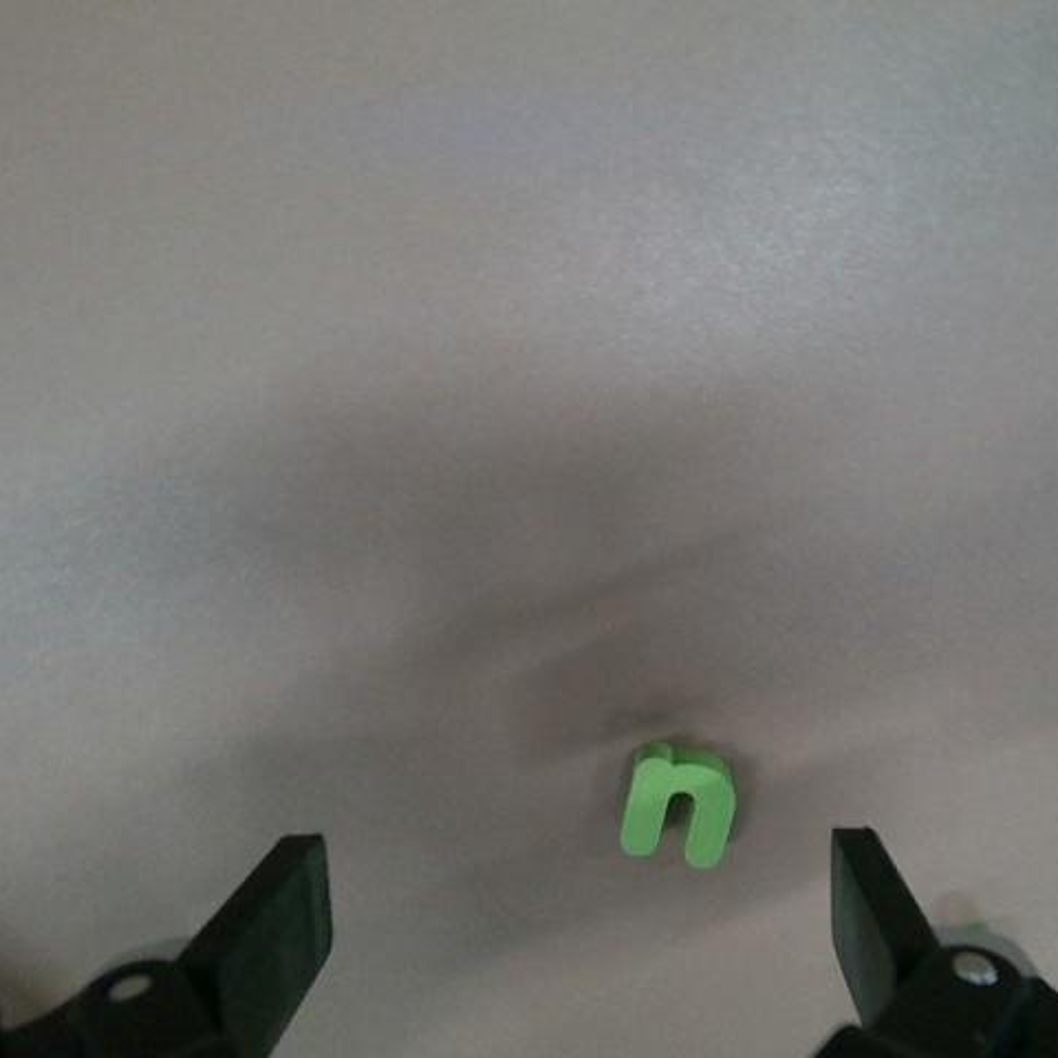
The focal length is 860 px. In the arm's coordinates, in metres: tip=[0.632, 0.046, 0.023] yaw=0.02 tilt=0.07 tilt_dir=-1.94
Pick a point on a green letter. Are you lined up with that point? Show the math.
Green letter: pixel (664, 772)
Going straight down, the gripper lands at: (592, 773)
Gap right in the image: about 0.016 m
Gap up in the image: about 0.003 m
Image right, in the arm's axes = (cos(yaw), sin(yaw)) = (cos(0.02), sin(0.02)) = (1.000, 0.020)
Image up, in the arm's axes = (-sin(yaw), cos(yaw)) = (-0.020, 1.000)
Move = gap right * image right + gap up * image up = 0.016 * (1.000, 0.020) + 0.003 * (-0.020, 1.000) = (0.016, 0.003) m
Goal = tip + move = (0.632, 0.046) + (0.016, 0.003) = (0.648, 0.049) m
Distance to move = sqrt(0.016^2 + 0.003^2) = 0.016 m
Lined up (within 0.02 m)? 0.016 < 0.02, so yes
